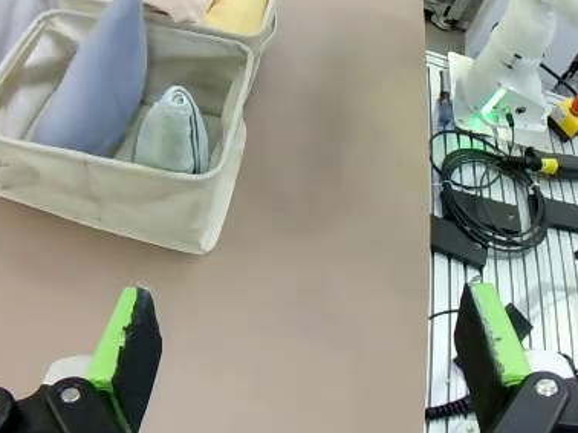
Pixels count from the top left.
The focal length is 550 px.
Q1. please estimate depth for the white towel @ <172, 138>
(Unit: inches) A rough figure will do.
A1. ~20 inches

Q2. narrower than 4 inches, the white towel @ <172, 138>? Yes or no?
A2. yes

